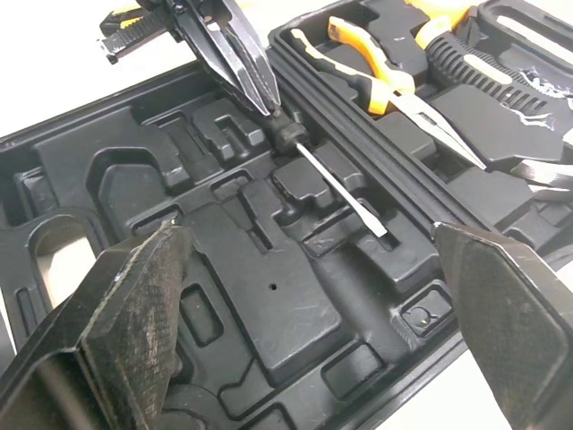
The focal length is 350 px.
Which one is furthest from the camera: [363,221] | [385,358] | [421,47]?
[421,47]

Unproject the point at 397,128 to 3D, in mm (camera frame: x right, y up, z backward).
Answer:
(63, 50, -203)

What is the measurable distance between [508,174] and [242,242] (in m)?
0.148

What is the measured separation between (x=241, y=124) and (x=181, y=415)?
155 millimetres

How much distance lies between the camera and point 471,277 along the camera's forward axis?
8.2cm

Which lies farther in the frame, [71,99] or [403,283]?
[71,99]

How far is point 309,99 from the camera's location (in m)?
0.216

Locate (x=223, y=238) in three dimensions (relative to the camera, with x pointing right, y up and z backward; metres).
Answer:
(-0.032, -0.011, -0.175)

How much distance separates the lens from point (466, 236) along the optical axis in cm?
8.4

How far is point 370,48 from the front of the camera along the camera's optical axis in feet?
0.779

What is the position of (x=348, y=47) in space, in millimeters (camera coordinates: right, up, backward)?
(44, 119, -249)

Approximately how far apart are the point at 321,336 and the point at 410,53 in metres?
0.198

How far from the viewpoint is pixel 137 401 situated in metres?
0.063

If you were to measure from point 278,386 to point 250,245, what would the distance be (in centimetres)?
6.4

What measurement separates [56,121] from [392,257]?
0.687 feet

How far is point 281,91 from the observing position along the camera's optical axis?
0.226 m

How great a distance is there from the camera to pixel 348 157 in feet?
0.648

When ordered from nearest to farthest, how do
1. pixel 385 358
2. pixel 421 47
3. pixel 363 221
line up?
pixel 385 358 → pixel 363 221 → pixel 421 47

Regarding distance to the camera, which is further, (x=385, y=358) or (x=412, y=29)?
(x=412, y=29)

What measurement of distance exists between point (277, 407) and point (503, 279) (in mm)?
107

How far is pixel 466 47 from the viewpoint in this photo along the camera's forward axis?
0.233m

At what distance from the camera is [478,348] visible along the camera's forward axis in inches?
3.13
